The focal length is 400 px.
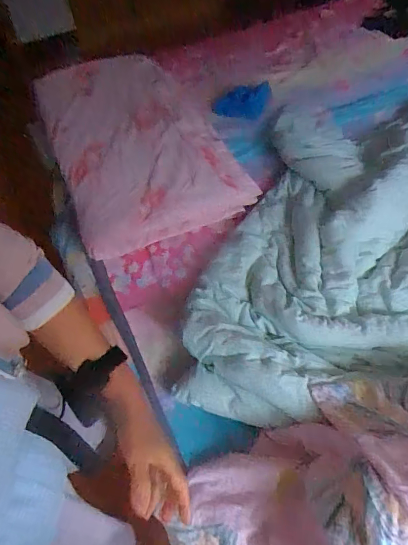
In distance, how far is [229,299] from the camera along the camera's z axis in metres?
0.91

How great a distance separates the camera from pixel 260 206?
109.6 cm

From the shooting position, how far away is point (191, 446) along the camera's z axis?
77.6 centimetres

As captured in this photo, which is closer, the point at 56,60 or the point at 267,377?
the point at 267,377

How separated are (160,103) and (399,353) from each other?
3.189 ft

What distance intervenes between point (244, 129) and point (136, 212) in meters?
0.43

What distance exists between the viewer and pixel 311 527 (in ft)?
2.02

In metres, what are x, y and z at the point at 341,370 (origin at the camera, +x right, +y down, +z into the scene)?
(0.273, 0.194, 0.787)

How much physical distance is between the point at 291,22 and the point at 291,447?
1.52 metres

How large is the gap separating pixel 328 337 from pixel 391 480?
31.7cm

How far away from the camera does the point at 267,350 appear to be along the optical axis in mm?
775

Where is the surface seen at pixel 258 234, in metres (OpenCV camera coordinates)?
(0.144, -0.102, 1.054)

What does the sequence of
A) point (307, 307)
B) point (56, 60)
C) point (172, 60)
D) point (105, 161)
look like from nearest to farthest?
point (307, 307) < point (105, 161) < point (56, 60) < point (172, 60)

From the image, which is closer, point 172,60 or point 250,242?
point 250,242

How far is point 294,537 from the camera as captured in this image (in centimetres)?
62.9

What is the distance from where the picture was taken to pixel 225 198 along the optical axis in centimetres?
113.4

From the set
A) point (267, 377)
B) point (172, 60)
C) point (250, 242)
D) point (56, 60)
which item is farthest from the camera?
point (172, 60)

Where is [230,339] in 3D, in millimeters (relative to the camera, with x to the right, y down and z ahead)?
(52, 131, 782)

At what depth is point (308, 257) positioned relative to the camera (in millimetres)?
936

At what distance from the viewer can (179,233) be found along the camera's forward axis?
106.6 centimetres

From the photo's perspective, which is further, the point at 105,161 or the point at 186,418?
the point at 105,161

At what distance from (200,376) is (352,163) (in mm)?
700

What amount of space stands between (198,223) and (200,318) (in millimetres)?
294
